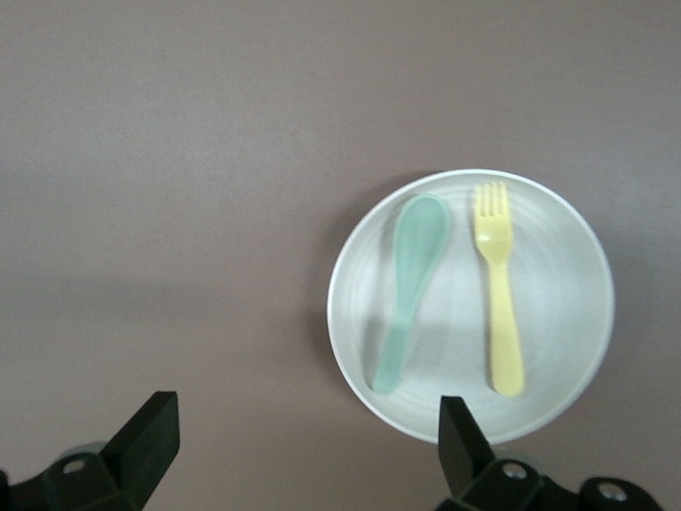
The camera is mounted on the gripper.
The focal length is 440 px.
Does the spot at pixel (626, 22) fall at a range of less than 70 cm from the camera?
Answer: yes
distance from camera to the spot at pixel (80, 101)? Reply in plain English.
Answer: The spot at pixel (80, 101) has a depth from the camera of 32 cm.
So which is further, the spot at pixel (145, 21) or the spot at pixel (607, 469)? Reply in plain English.
Answer: Of the spot at pixel (145, 21) and the spot at pixel (607, 469), the camera is farther from the spot at pixel (607, 469).
I need to know if the spot at pixel (193, 418) is closer than 70 cm to the camera.
Answer: yes
Length of the straight line joining the spot at pixel (72, 113) and the spot at pixel (607, 469)? Reply in plain English.
Answer: distance from the spot at pixel (72, 113) to the spot at pixel (607, 469) is roughly 49 cm
